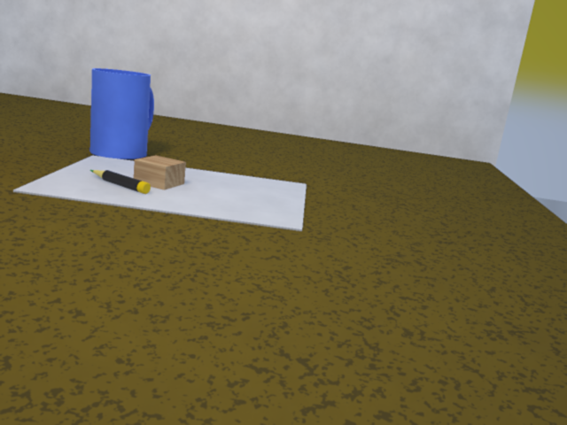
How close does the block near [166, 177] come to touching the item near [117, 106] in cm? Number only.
10
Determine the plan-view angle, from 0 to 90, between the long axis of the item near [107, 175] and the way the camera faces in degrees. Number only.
59
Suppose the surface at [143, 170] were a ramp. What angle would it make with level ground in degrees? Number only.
90
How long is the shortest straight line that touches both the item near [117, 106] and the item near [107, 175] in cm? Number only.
10
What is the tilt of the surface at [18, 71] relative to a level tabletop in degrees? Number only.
90
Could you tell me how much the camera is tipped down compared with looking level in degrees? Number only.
16
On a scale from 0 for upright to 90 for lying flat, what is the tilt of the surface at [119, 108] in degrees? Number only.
0
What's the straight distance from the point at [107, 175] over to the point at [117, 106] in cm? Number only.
15
